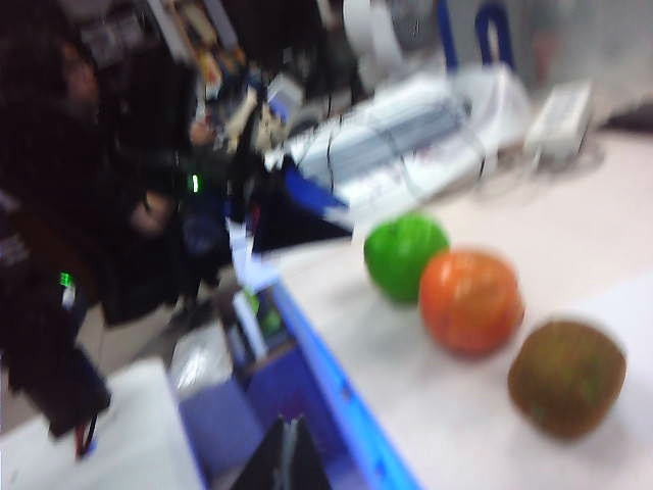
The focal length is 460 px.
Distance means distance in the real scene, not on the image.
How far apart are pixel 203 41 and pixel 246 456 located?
2286 mm

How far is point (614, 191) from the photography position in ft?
1.570

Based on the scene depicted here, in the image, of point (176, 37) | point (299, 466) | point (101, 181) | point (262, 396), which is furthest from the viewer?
point (176, 37)

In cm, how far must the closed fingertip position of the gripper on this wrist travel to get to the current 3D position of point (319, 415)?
121.4

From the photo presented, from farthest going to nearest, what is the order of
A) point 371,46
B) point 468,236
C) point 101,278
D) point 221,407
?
point 101,278, point 221,407, point 371,46, point 468,236

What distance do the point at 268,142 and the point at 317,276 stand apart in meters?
0.521

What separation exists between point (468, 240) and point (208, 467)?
46.60 inches

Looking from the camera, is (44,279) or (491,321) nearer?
(491,321)

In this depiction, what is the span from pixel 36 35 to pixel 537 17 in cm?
118.8

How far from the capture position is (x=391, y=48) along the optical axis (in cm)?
93.7

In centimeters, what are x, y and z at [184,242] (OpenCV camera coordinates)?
(-50.2, -0.3, 157.5)

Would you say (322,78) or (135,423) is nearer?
(135,423)

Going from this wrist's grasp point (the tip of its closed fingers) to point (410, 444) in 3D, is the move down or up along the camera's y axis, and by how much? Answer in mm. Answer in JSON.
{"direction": "down", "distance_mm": 95}

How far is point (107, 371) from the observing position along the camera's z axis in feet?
6.768

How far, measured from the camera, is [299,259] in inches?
23.56

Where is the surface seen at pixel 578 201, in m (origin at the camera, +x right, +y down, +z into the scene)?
(0.257, -0.044, 0.487)

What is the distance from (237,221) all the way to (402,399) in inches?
7.12

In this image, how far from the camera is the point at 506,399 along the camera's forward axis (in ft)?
1.015

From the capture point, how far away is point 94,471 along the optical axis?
0.387 metres

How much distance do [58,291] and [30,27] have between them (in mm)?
1119

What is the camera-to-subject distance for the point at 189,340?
145.9cm

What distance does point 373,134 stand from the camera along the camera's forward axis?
0.688 m

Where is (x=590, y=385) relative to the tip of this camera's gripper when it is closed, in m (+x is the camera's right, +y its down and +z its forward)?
(0.148, 0.039, 0.156)

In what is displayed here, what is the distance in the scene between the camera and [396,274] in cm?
40.3

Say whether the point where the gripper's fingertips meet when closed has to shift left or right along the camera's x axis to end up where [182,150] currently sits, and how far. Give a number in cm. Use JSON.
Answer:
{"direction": "left", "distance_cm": 11.6}

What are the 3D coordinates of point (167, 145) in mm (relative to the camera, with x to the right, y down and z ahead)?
(-135, -80, 380)

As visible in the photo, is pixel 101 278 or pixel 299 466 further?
pixel 101 278
